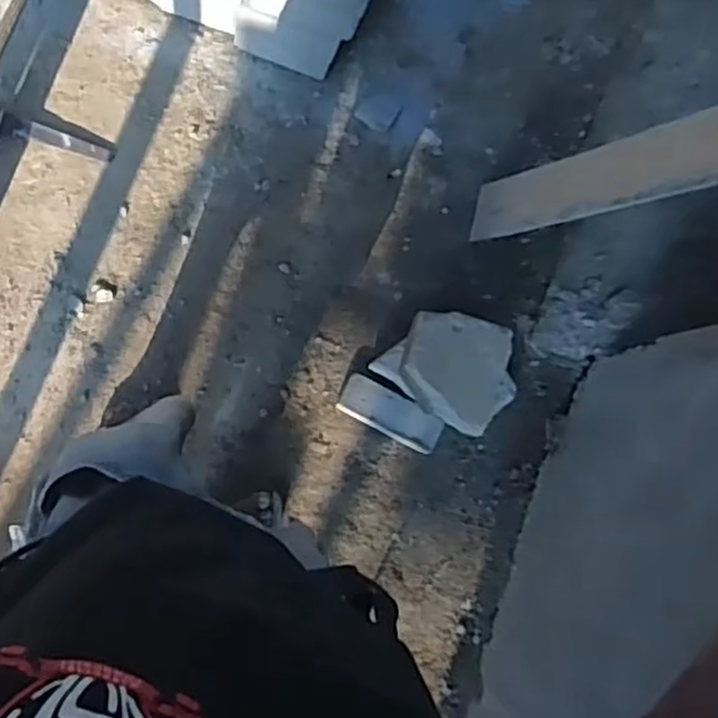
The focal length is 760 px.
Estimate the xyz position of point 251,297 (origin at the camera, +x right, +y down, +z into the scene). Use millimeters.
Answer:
(-223, -123, 1460)

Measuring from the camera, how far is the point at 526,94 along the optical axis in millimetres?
1594

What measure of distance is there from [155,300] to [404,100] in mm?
635

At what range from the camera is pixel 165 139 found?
1439mm

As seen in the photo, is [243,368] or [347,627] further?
[243,368]

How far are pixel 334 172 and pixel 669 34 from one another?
69.0 cm

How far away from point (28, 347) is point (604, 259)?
42.92 inches

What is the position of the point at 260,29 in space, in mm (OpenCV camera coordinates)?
(-197, -628, 1400)

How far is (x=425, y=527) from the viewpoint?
150.2cm

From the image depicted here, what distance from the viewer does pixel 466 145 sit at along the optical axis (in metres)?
1.563

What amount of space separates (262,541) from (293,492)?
0.925 metres

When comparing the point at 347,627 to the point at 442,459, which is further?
the point at 442,459

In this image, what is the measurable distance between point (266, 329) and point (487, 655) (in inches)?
27.80

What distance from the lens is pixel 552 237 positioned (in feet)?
5.035

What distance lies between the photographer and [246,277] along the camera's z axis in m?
1.463

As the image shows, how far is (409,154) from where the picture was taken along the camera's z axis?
5.026 feet

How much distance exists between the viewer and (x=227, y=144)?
1463mm

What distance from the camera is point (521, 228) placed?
1.445 metres

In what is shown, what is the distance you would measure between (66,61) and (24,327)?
54.6 centimetres

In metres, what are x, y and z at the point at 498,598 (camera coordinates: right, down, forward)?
(0.230, 0.432, 1.479)
